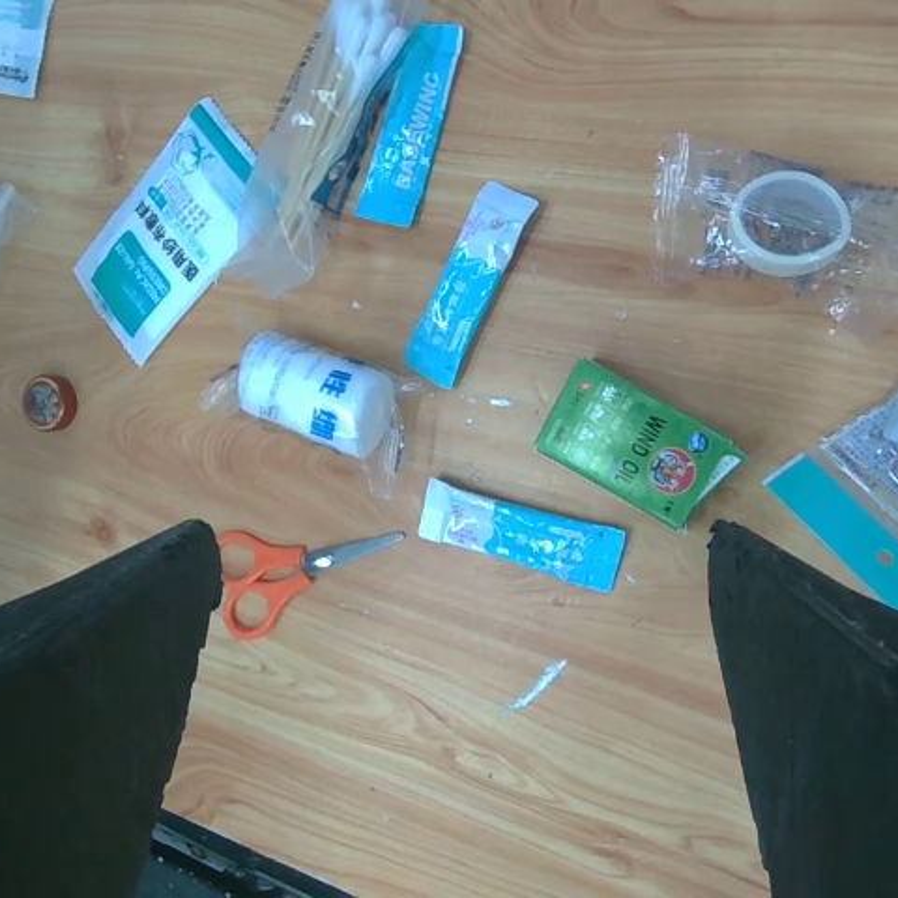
| the blue sachet size along longest axis | 3.0 inches. |
| the blue sachet breadth | 0.9 inches. |
| the bandage roll vs the orange scissors nearer | The bandage roll. |
